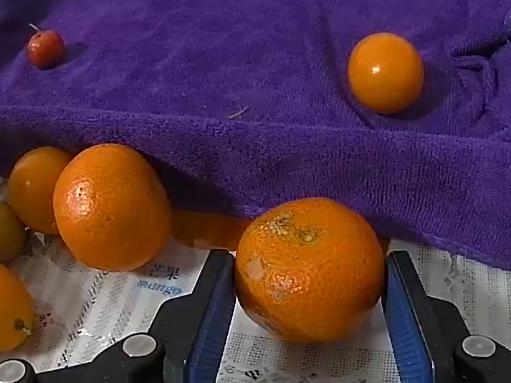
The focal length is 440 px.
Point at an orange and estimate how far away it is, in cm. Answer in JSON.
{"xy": [309, 262], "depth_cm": 10.2}
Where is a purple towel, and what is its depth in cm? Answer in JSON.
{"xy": [211, 41], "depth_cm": 23.2}
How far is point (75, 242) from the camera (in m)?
0.123
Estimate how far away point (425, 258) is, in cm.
14.3
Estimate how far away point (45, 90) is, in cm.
21.5
